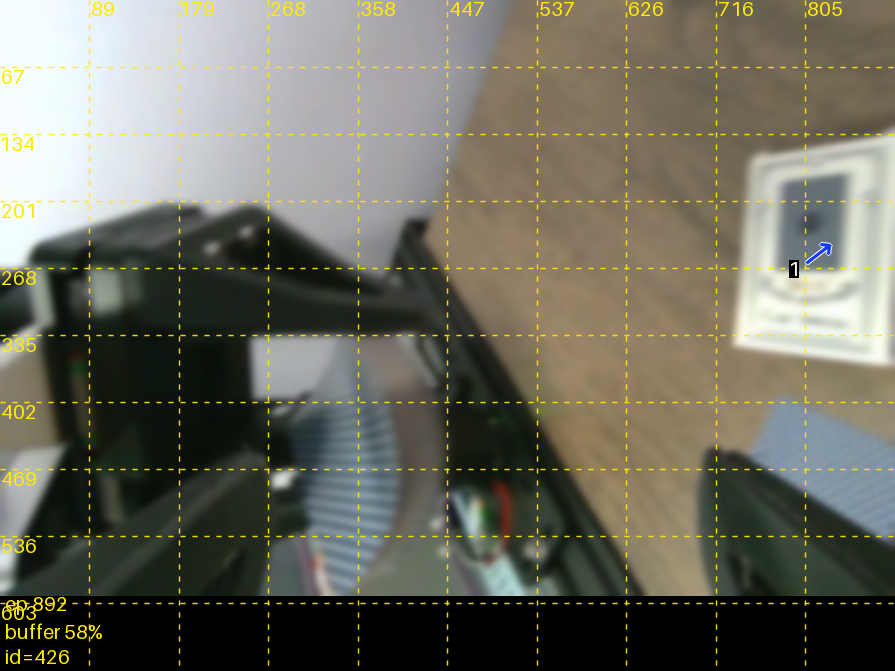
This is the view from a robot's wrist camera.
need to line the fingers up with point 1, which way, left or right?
Looks like right.
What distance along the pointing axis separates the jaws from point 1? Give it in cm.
I'd say 14.9 centimetres.
